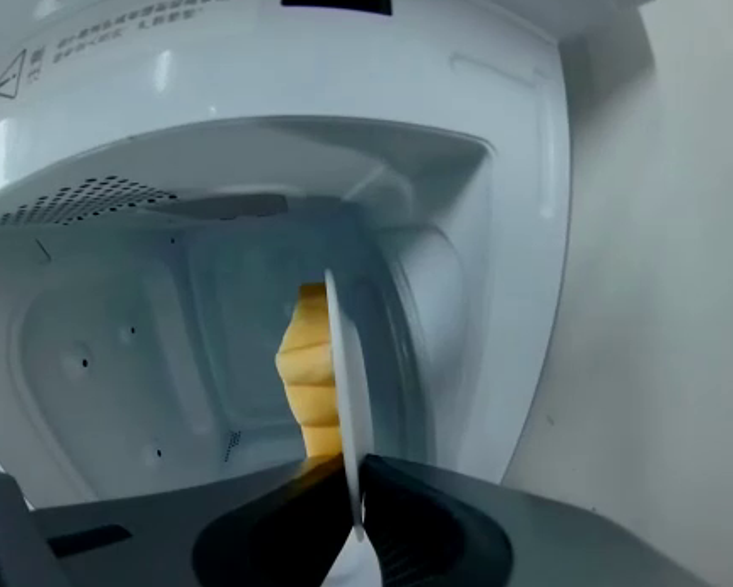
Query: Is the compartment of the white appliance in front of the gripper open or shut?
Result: It is open.
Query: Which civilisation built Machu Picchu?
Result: Machu Picchu was built by the Inca civilisation.
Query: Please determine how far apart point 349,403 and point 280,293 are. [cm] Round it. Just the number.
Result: 21
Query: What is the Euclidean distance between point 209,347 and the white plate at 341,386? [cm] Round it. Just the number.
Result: 24
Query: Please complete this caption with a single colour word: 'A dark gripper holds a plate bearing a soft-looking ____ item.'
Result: Yellow
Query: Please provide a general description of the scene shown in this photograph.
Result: A dark gripper holds a thin white plate, seen nearly edge-on, with a segmented yellow item against it. Behind it is the open cavity of a white appliance with small perforations and printed characters on its casing. A plain pale surface lies to the right.
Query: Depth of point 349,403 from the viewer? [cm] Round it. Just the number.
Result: 9
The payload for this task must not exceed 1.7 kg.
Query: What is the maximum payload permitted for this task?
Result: 1.7 kg
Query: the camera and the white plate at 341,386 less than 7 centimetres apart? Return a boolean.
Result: false
